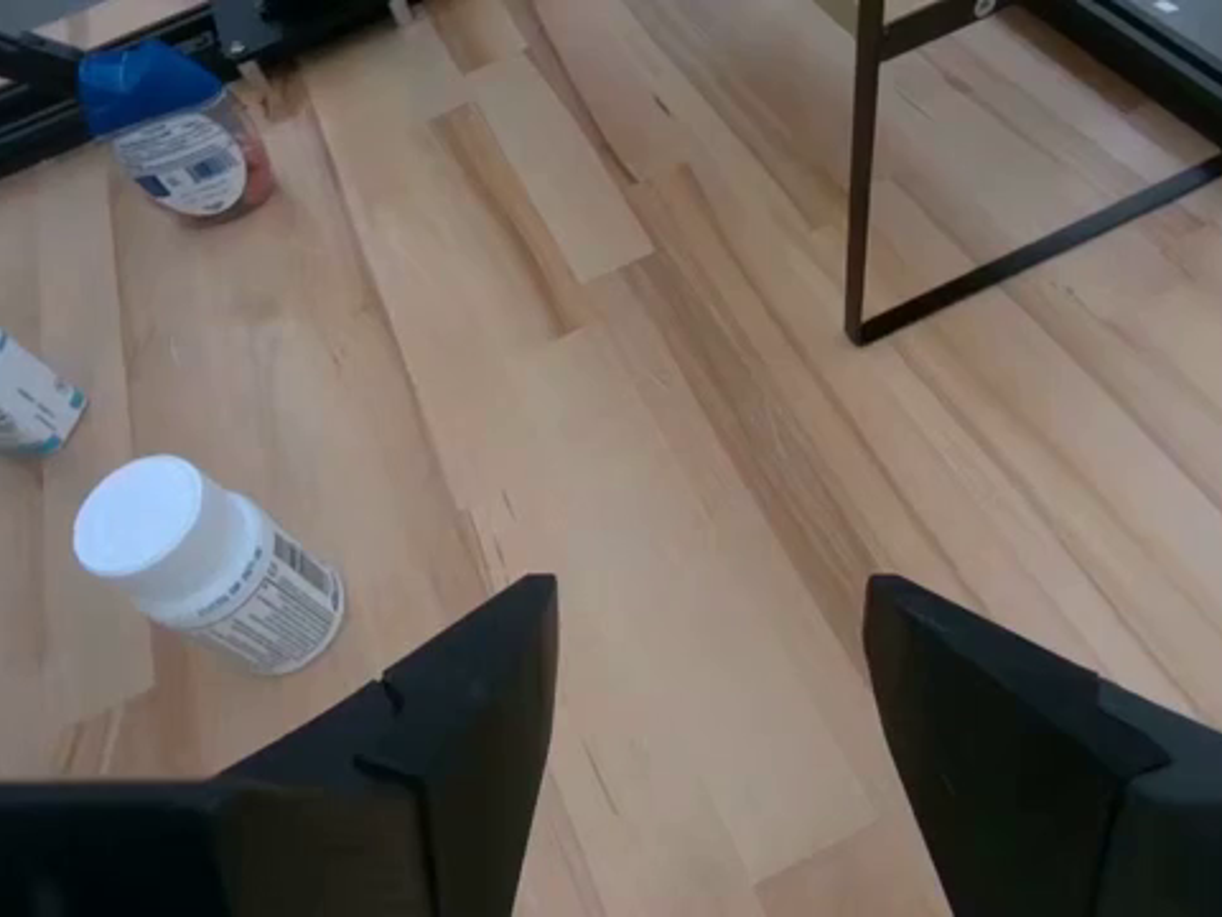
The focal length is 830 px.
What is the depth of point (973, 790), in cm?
7.9
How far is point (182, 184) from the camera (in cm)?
45.2
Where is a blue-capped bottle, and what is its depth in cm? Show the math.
Position in the image: (171, 118)
Edges: (129, 175), (219, 85)
Span in the image = √((219 − 129)² + (175 − 85)²) = 127 px
Actual span ≈ 7.0 cm
Distance = focal length × actual span ÷ span in the image = 830 × 7.0 ÷ 127 = 45.7 cm
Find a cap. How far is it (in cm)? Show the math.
Position in the image: (159, 526)
Edges: (98, 486), (218, 577)
Span in the image = √((218 − 98)² + (577 − 486)²) = 151 px
Actual span ≈ 4.8 cm
Distance = focal length × actual span ÷ span in the image = 830 × 4.8 ÷ 151 = 26.4 cm
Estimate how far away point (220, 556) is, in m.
0.270
